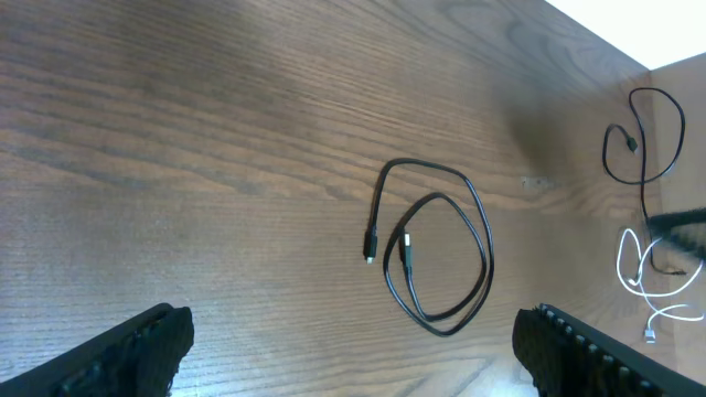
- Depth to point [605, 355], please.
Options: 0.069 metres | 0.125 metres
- 0.069 metres
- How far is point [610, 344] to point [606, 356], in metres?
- 0.004 metres
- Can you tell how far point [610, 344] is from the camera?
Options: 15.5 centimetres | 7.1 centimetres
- 7.1 centimetres
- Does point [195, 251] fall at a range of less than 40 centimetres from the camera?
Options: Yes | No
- Yes
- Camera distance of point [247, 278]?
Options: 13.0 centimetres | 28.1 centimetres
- 28.1 centimetres
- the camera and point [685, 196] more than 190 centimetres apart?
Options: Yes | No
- No
